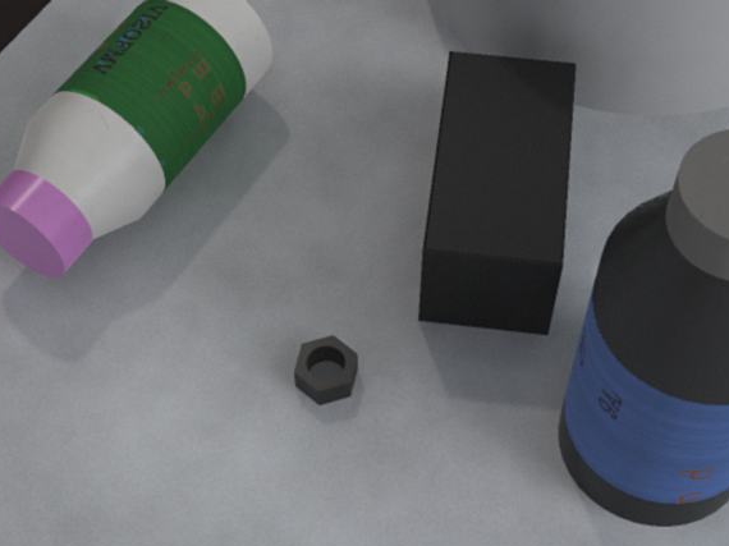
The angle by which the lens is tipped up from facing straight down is 34 deg.
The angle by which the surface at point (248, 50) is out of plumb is 22 deg.
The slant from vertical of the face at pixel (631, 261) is 30 deg.
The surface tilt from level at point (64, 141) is 23 deg.
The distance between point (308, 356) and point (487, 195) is 0.066 m.
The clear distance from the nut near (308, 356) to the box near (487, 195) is 0.023 m.
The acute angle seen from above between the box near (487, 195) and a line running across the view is 82 deg.
